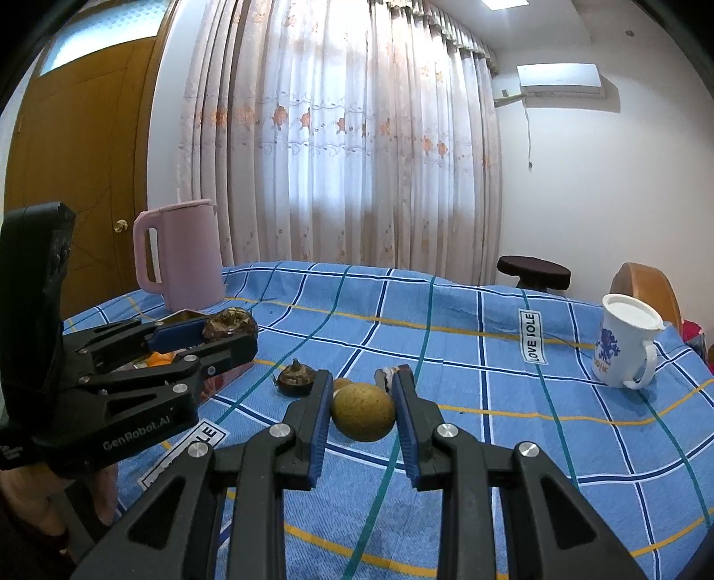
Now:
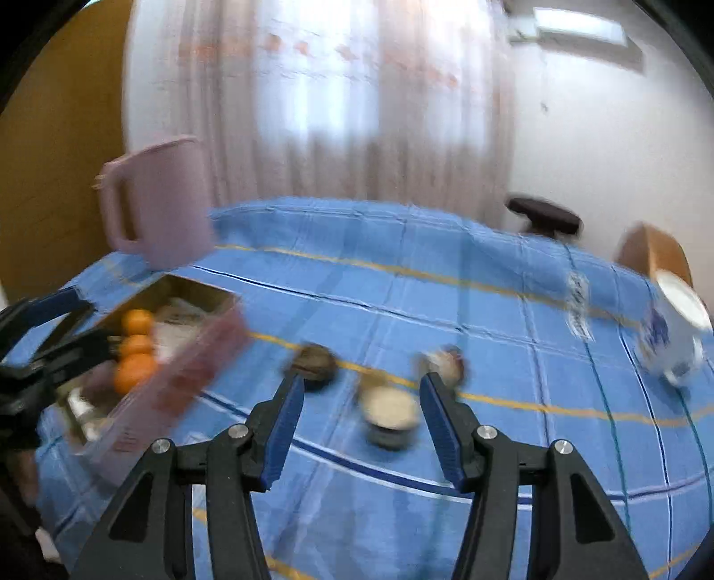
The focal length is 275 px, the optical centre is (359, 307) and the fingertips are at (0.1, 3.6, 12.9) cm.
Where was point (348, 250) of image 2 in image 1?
[334, 303]
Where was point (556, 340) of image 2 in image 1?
[508, 365]
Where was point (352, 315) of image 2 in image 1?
[335, 350]
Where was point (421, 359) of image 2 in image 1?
[381, 375]
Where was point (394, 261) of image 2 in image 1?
[371, 311]
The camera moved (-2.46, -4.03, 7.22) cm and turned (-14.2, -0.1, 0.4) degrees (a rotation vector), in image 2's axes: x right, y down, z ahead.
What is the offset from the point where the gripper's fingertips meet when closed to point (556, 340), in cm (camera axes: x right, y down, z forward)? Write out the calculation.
Match in image 1: (508, 365)
Lens distortion: too large to triangulate
Depth ≈ 23.4 cm
Right of the camera ≈ 20.7 cm
Down from the camera ≈ 3.5 cm
From the fingertips = (right, down, depth) − fingertips = (20.7, 3.5, 23.4) − (0.1, 3.6, 12.9) = (20.6, -0.1, 10.5) cm
Between the fingers? no
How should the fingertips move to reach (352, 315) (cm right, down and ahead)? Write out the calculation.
Match in image 1: (335, 350)
Lens distortion: small
Without the rotation = (335, 350) rotated by (14.2, 0.1, -0.4) degrees = (336, 282)
Disparity in y = 282 − 315 = -33 px
Pixels from centre = 282 − 307 = -25 px
Depth = (focal length × move down − pixels from centre × move ahead) ÷ disparity = (275 × (-4.03) − (-25) × 7.22) ÷ (-33) = (-1108.25 − (-180.5)) ÷ (-33) = -927.75 ÷ (-33) = 28.1 cm
Right of the camera = (x − centre x) × depth ÷ focal length = (352 − 359) × 28.1 ÷ 275 = -0.7 cm
Down from the camera = (y − centre y) × depth ÷ focal length = (315 − 307) × 28.1 ÷ 275 = 0.8 cm
From the fingertips = (right, down, depth) − fingertips = (-0.7, 0.8, 28.1) − (0.1, 3.6, 12.9) = (-0.8, -2.8, 15.2) cm
Between the fingers? no
